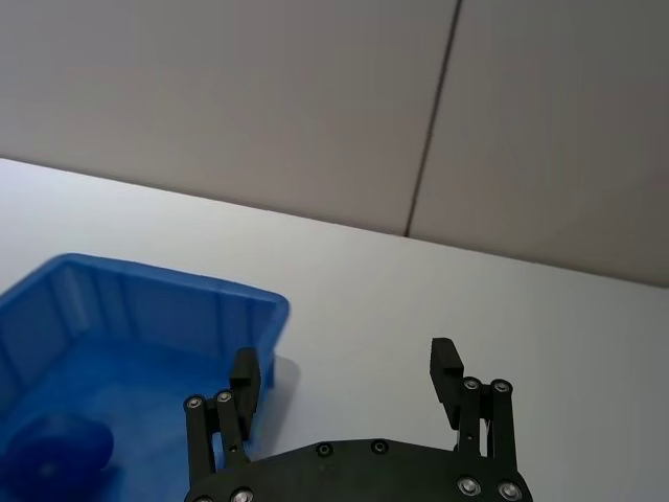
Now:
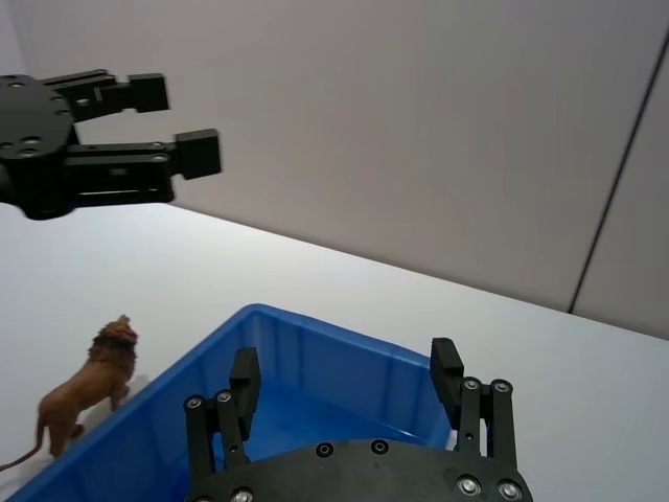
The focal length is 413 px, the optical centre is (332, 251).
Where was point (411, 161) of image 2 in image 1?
[247, 92]
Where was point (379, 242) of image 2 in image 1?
[226, 180]
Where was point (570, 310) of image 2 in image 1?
[406, 233]
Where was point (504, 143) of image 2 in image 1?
[336, 72]
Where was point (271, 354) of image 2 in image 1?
[94, 305]
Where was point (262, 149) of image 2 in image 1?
[78, 78]
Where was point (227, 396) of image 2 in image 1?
on the gripper
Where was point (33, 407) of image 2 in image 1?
out of view
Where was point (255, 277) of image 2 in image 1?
[85, 227]
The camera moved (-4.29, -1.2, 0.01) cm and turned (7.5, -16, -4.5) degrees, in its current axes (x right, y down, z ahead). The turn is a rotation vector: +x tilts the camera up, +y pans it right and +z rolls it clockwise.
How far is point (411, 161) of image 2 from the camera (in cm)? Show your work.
In image 1: (247, 92)
Lens distortion: small
Without the rotation = (247, 92) rotated by (-7.5, 16, 4.5) degrees = (375, 152)
Shift in x = 375 - 411 = -36 px
Pixels from centre = 375 - 332 = 43 px
Depth = (focal length * move right - pixels from centre * move ahead) / shift = (413 * (-4.29) - 43 * 0.01) / (-36) = (-1771.77 - 0.43) / (-36) = -1772.2 / (-36) = 49.2 cm
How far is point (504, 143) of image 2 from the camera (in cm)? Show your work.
In image 1: (336, 72)
Lens distortion: small
Without the rotation = (336, 72) rotated by (-7.5, 16, 4.5) degrees = (464, 132)
Shift in x = 464 - 504 = -40 px
Pixels from centre = 464 - 332 = 132 px
Depth = (focal length * move right - pixels from centre * move ahead) / shift = (413 * (-4.29) - 132 * 0.01) / (-40) = (-1771.77 - 1.32) / (-40) = -1773.09 / (-40) = 44.3 cm
